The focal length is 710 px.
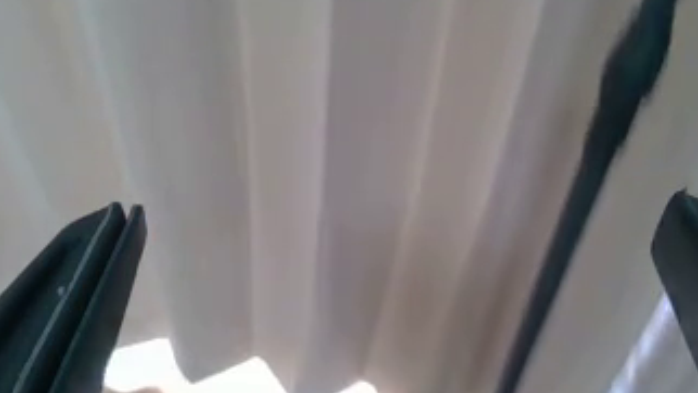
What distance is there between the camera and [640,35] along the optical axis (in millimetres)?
424

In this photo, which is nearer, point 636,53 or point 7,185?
point 636,53

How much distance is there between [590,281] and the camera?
31.70 inches

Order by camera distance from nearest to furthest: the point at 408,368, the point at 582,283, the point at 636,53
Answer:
the point at 636,53 < the point at 582,283 < the point at 408,368

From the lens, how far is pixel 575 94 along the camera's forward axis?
0.67 metres

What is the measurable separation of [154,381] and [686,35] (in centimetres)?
93.8

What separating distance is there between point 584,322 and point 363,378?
396 millimetres

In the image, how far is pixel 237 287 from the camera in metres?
1.02

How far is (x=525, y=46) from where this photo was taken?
0.62 meters

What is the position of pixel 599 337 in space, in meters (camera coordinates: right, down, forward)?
(0.298, 0.168, 0.842)

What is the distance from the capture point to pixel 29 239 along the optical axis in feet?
3.31

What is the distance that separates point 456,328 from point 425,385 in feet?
0.46

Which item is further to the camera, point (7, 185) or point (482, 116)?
point (7, 185)

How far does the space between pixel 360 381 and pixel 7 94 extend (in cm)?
64.9

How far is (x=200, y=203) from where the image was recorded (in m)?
0.89

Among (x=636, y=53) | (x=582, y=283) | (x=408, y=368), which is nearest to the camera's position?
(x=636, y=53)

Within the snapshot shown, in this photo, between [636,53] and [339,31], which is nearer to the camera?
[636,53]

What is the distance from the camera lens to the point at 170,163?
0.84 meters

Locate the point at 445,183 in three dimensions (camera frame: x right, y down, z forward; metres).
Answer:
(0.104, -0.014, 0.792)

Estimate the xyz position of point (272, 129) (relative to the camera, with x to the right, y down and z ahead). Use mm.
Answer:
(-86, -73, 787)

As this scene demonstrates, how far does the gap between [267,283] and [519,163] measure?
0.42m

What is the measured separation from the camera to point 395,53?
0.68m

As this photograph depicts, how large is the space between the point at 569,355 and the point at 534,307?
336 mm
